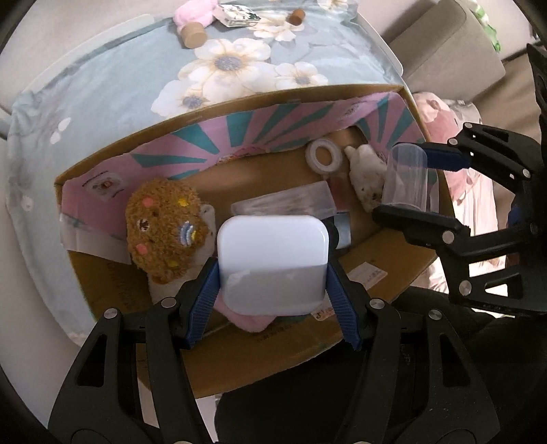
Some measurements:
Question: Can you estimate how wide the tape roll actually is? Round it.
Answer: About 4cm across.

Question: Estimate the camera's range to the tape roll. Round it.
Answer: Looks like 23cm.

